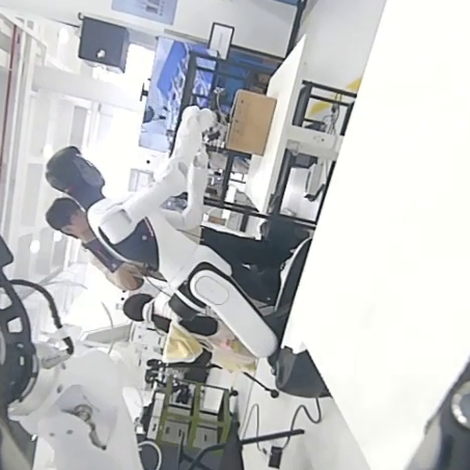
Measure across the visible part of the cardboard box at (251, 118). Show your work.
True size: about 22.5 cm
Endpoints: (244, 152), (257, 93)
Size in pixels = sqrt((257 - 244)^2 + (152 - 93)^2) = 60 px
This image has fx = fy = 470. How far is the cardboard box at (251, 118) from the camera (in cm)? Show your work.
Distance from the camera = focal length * true size / size in pixels = 470 * 22.5 / 60 = 176.2 cm
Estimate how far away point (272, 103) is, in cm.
180.2
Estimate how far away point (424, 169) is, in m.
0.408
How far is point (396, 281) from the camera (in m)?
0.412
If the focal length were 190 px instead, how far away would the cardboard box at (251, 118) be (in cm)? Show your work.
Distance from the camera = focal length * true size / size in pixels = 190 * 22.5 / 60 = 71.2 cm
